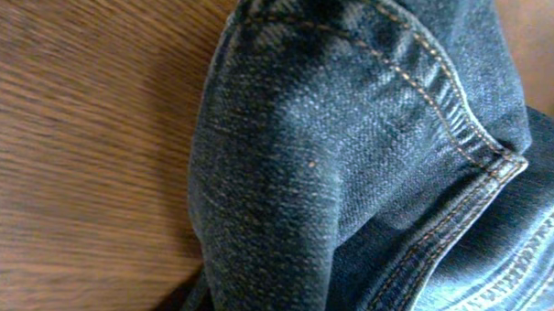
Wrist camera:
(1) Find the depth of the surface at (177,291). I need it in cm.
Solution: 10.5 centimetres.
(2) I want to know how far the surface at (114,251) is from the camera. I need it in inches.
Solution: 3.5 inches.
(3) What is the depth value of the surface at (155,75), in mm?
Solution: 77 millimetres.
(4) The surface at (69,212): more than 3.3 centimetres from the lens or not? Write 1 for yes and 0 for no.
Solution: 1
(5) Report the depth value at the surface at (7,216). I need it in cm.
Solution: 7.3 centimetres.
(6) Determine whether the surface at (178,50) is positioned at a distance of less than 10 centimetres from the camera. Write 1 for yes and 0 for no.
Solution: 1
